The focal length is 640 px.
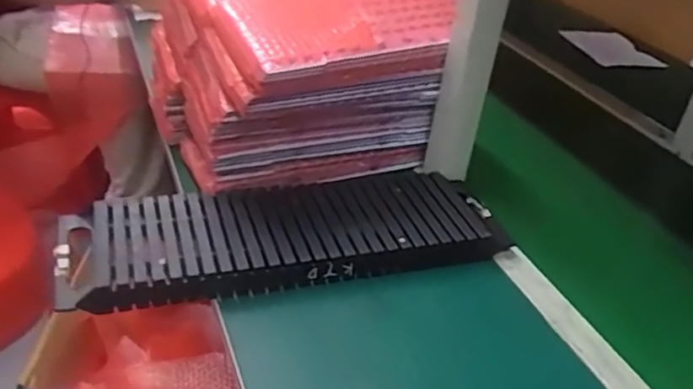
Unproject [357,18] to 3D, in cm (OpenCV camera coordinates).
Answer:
(1.3, -20.3, 73.6)

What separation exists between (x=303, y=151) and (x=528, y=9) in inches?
39.01

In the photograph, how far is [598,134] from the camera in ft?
4.247

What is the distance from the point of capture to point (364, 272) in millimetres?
649

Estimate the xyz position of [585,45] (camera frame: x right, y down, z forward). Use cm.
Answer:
(54.9, -34.2, 146.1)

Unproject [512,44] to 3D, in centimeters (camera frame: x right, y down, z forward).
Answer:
(30.8, -28.0, 118.4)

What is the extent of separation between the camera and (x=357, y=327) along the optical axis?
0.581m

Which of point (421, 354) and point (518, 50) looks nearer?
point (421, 354)

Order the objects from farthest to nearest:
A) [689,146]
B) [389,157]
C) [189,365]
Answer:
1. [189,365]
2. [689,146]
3. [389,157]

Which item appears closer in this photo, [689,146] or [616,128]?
[689,146]

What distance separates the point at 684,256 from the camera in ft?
3.380

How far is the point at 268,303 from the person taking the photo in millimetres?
610

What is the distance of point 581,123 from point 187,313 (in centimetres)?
87.8

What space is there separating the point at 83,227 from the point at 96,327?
648 mm

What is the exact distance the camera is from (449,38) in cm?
74.0

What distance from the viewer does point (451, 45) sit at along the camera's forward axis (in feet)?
2.429

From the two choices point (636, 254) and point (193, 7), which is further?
point (636, 254)

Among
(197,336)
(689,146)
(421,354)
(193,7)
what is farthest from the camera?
(197,336)

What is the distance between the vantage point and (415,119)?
80.8cm

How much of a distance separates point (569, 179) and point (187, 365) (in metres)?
0.729

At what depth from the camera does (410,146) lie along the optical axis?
83.4 centimetres

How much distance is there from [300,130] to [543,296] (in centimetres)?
32.8

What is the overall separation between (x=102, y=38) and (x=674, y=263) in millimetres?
1348
